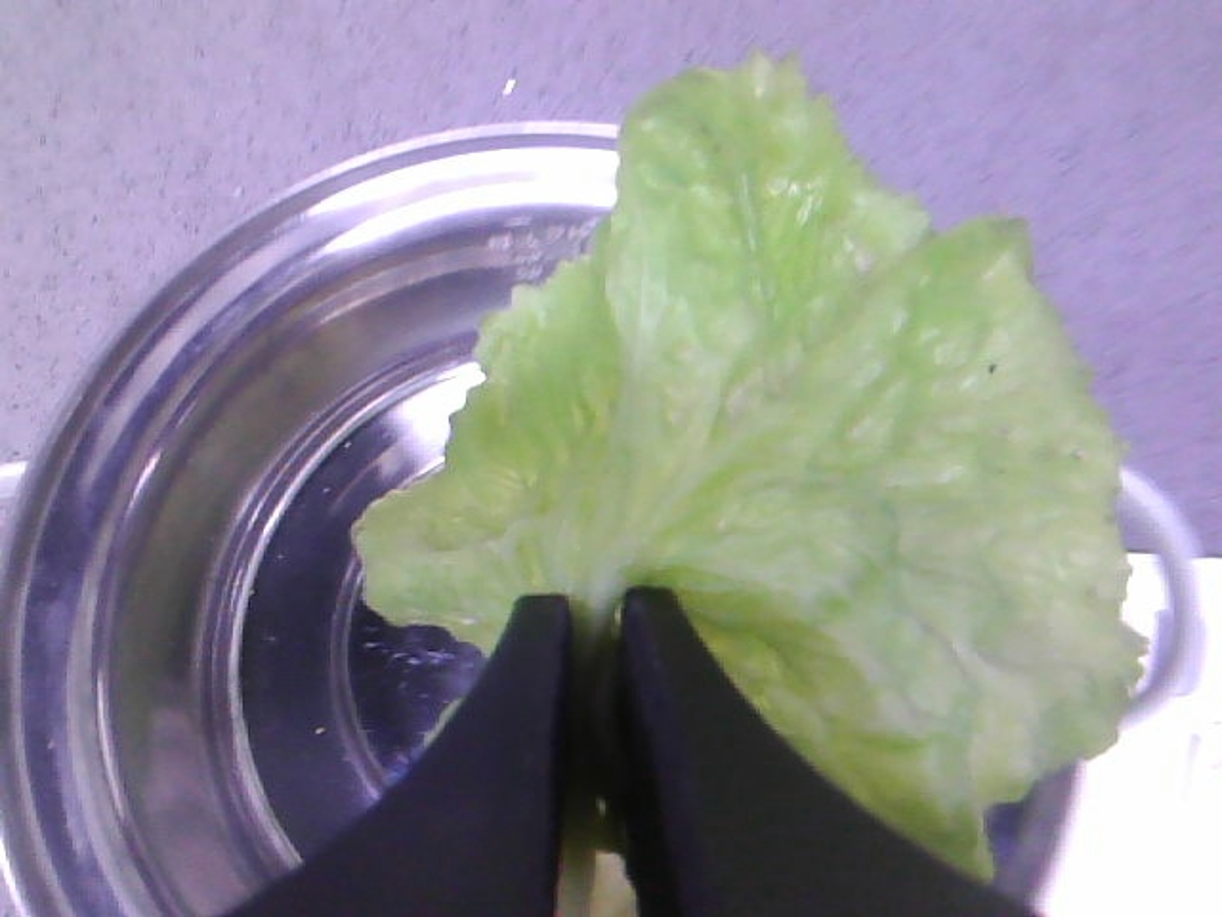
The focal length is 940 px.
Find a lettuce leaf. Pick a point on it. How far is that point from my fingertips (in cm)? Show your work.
Where the fingertips would meet: at (591, 652), depth ≈ 12.0 cm
Lettuce leaf: at (799, 409), depth ≈ 13.3 cm
Forward = object depth - fingertip depth = 13.3 - 12.0 = 1.3 cm
Right of the fingertips ≈ 2.9 cm
Down from the fingertips ≈ -3.1 cm
Straight-line distance = √(forward² + right² + down²) = √(1.3² + 2.9² + (-3.1)²) = 4.4 cm
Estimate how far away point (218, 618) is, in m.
0.255
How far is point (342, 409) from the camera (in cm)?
27.9
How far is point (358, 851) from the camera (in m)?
0.066
